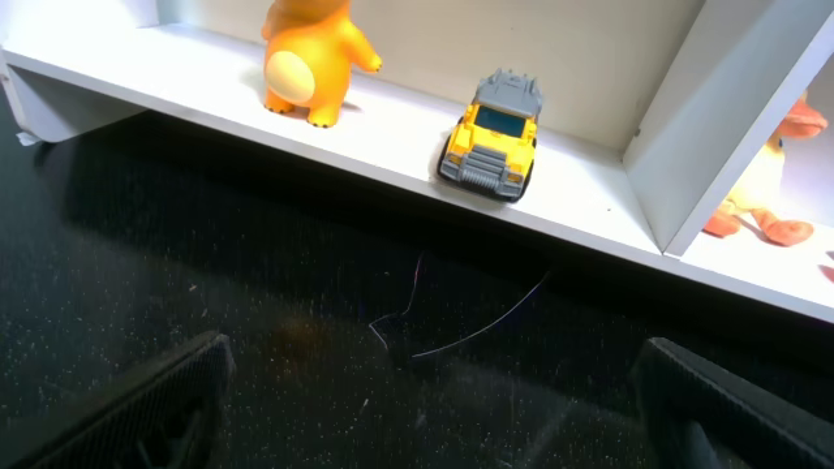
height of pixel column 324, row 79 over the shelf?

It's 4.0 cm up.

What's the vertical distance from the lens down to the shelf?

The camera is at 14.4 cm.

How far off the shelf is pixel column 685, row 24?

Its height is 12.3 cm.

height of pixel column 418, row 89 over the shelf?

Its height is 0.0 cm.

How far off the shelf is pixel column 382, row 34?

It's 4.6 cm up.

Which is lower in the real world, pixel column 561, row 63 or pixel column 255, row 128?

It's pixel column 255, row 128.

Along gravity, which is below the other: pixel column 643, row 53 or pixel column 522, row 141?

Pixel column 522, row 141 is lower.

